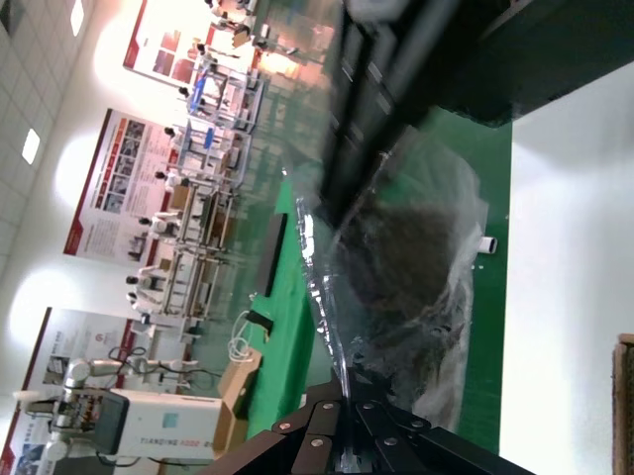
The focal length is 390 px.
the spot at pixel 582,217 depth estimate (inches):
17.2
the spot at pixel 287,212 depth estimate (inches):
58.7
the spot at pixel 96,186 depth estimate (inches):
339.2
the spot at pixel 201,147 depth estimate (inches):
317.4
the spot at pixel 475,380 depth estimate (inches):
54.9
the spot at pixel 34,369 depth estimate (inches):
320.1
